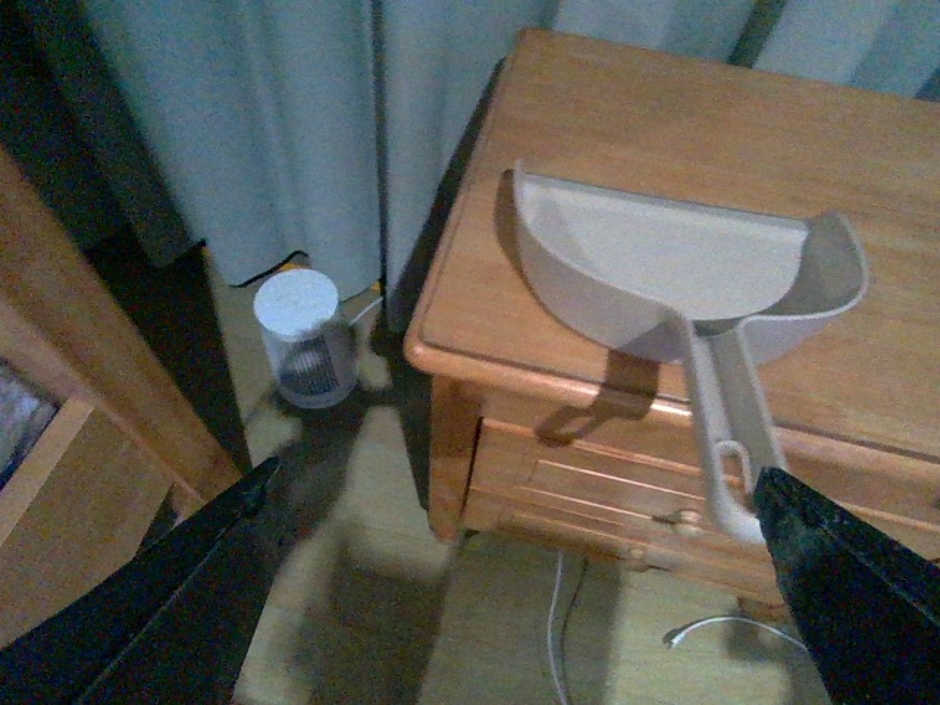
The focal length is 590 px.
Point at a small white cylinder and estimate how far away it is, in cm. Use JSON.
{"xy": [309, 338], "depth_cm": 73.7}
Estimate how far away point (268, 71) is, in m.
0.676
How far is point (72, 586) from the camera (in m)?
0.448
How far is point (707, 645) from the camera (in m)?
0.732
